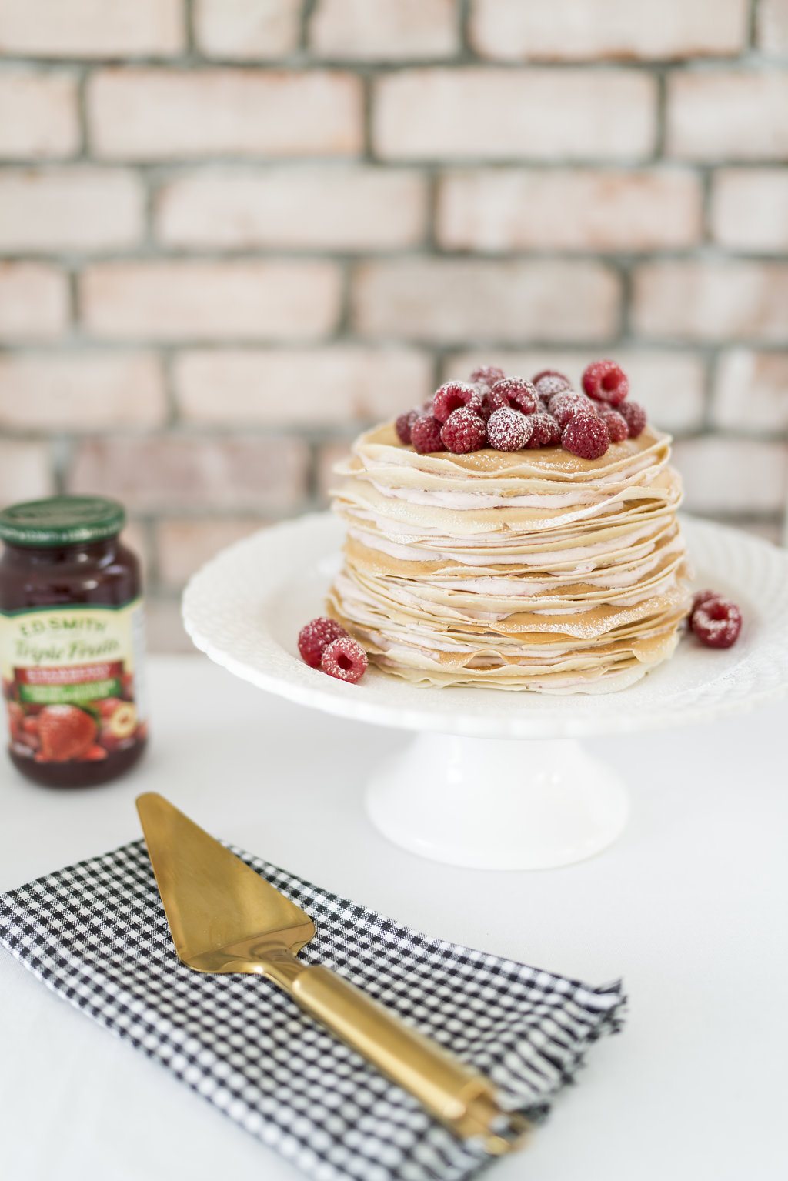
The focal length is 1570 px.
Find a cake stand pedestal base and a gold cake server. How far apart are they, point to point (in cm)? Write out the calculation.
Cake stand pedestal base: pixel (499, 801), depth ≈ 79.5 cm
Gold cake server: pixel (272, 947), depth ≈ 68.6 cm
Difference in the image plane ≈ 11.8 cm
Depth difference = 79.5 − 68.6 = 10.9 cm
Total distance = √(difference in the image plane² + depth difference²) = √(11.8² + 10.9²) = 16.1 cm
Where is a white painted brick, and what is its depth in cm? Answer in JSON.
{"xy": [515, 114], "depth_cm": 106.9}
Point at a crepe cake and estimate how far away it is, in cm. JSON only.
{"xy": [512, 561], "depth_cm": 77.0}
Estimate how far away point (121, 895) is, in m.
0.730
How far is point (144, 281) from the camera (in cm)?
112.4
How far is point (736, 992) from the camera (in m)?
0.692
